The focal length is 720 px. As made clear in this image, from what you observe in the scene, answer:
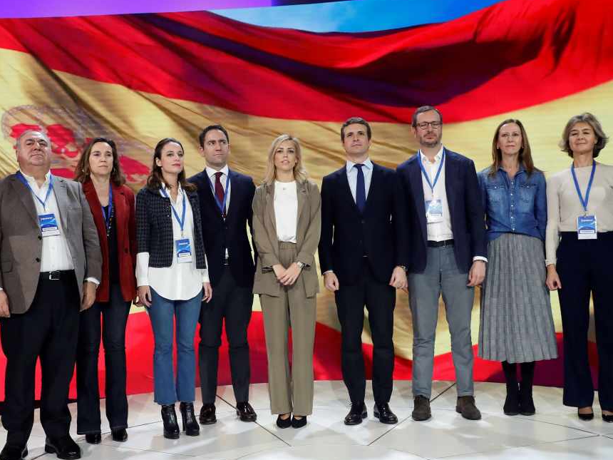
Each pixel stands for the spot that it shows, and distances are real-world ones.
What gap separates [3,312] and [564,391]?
115 inches

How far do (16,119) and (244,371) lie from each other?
236cm

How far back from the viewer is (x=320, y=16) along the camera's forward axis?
200 inches

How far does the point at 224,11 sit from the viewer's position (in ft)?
16.6

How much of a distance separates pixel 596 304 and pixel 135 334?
114 inches

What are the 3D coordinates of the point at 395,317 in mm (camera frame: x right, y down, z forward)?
(617, 612, 5155)

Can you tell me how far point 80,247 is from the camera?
3.34m

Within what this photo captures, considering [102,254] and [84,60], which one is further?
[84,60]

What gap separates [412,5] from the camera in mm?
5076

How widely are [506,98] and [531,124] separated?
0.80 feet

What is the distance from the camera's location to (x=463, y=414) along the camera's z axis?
401 cm

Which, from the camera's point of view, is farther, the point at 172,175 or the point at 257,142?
the point at 257,142

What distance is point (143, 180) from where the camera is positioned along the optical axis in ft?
16.2

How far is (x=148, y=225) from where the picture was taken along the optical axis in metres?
3.67

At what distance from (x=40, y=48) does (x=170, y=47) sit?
2.92 ft

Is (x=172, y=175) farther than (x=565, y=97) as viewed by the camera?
No

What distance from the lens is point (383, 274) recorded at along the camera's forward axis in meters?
3.86

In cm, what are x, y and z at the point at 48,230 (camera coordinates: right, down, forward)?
(-119, 0, 321)

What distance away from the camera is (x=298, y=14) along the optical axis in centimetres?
508

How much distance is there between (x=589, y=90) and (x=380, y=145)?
54.6 inches

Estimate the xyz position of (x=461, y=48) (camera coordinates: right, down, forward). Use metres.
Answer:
(1.05, -1.25, 5.06)
